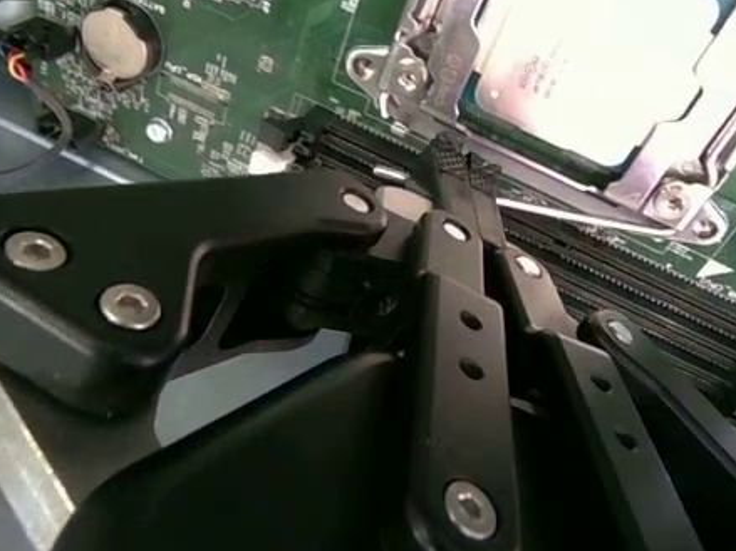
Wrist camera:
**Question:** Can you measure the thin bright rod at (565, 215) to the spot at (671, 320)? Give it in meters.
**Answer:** 0.042 meters.

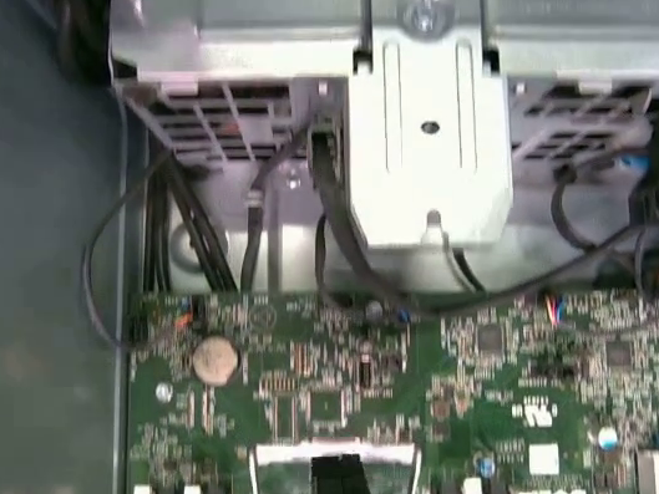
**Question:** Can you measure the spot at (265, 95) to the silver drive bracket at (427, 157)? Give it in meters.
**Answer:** 0.059 meters.

